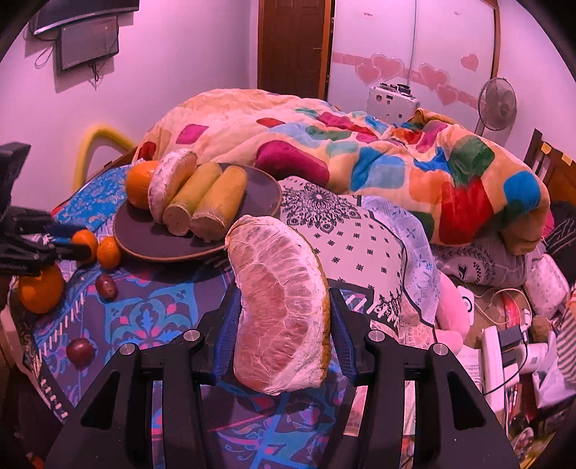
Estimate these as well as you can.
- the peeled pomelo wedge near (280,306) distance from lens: 10.3 cm
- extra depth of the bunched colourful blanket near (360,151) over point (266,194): 20.3 cm
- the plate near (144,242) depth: 19.1 cm
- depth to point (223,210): 18.5 cm
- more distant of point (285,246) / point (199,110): Point (199,110)
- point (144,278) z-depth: 17.0 cm
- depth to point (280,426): 9.6 cm
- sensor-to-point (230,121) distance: 55.8 cm
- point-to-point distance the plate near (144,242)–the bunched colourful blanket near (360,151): 44.8 cm
